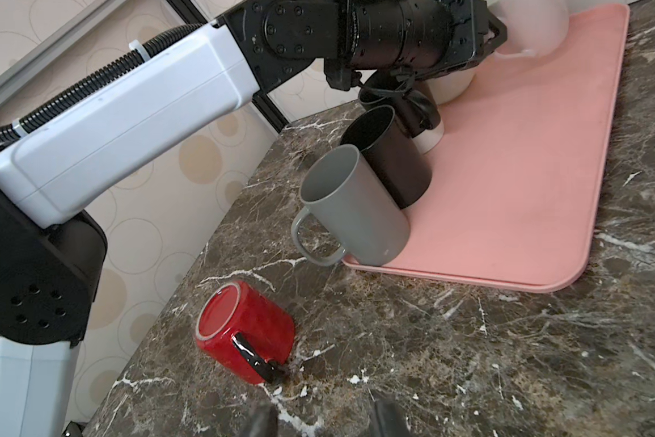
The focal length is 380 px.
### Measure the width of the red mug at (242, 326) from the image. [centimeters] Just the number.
11.2

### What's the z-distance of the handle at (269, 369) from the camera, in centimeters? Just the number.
39.9

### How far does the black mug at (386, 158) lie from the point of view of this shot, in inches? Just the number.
17.0

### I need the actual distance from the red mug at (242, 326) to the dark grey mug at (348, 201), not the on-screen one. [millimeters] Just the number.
170

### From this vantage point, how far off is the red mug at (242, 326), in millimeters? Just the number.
407

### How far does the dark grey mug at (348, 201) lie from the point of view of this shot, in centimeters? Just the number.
38.3

